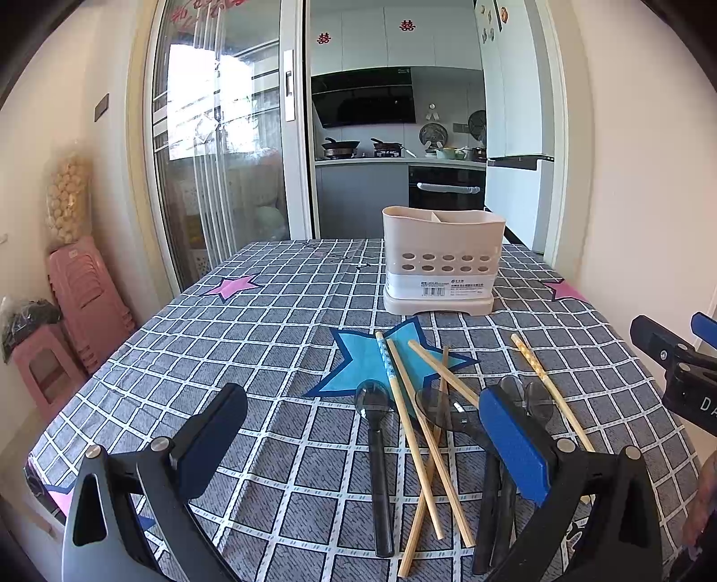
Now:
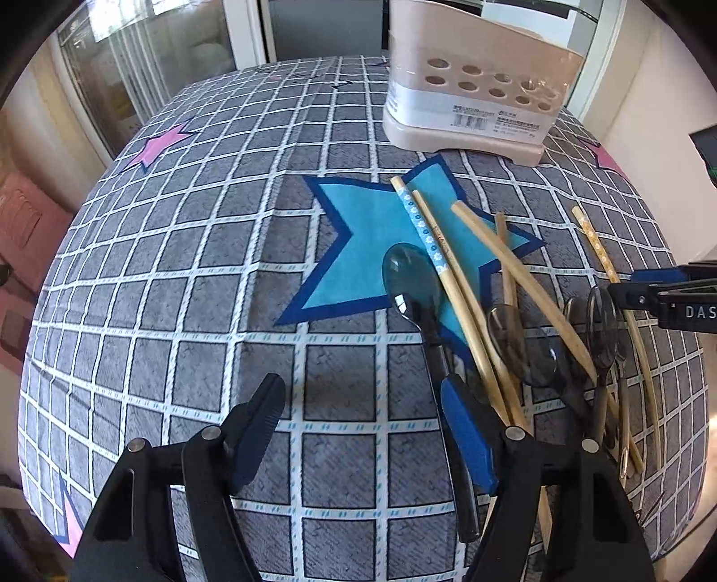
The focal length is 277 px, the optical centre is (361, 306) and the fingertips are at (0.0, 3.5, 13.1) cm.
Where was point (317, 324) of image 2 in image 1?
[325, 398]
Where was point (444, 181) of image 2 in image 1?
[413, 332]
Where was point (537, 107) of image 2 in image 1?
[478, 271]
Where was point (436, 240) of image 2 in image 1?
[395, 367]
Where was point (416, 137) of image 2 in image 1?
[400, 306]
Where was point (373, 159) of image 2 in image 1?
[373, 320]
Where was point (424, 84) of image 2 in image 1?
[401, 270]
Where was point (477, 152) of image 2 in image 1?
[442, 312]
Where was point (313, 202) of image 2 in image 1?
[333, 342]
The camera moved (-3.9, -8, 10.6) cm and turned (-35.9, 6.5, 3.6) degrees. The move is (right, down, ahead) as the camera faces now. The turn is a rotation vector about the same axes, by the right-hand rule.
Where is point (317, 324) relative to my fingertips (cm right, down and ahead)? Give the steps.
Match in image 1: (325, 398)
Lens distortion: small
With the camera's turn undone = (325, 398) rotated by (35.9, -6.5, -3.6) degrees = (292, 222)
Shift in y = 222 - 324 = -102 px
Pixels from centre = 222 - 306 = -84 px
Depth = (focal length * move down - pixels from centre * move ahead) / shift = (277 * (-8) - (-84) * 10.6) / (-102) = (-2216 - (-890.4)) / (-102) = -1325.6 / (-102) = 13.0 cm
Right of the camera = (x - centre x) * depth / focal length = (317 - 361) * 13.0 / 277 = -2.1 cm
Down from the camera = (y - centre y) * depth / focal length = (324 - 306) * 13.0 / 277 = 0.8 cm
Offset = (right, down, depth) - fingertips = (-2.1, 0.8, 13.0) - (0.0, 3.5, 13.1) = (-2.1, -2.7, -0.1) cm
Is that point where the fingertips would close? no
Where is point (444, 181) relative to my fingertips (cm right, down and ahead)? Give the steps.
Match in image 1: (413, 332)
Lens distortion: too large to triangulate
Depth by eye: about 18.5 cm
Right of the camera: about 6.2 cm
Down from the camera: about -9.4 cm
Offset = (right, down, depth) - fingertips = (6.2, -9.4, 18.5) - (0.0, 3.5, 13.1) = (6.2, -12.9, 5.4) cm
Is that point where the fingertips would close? no
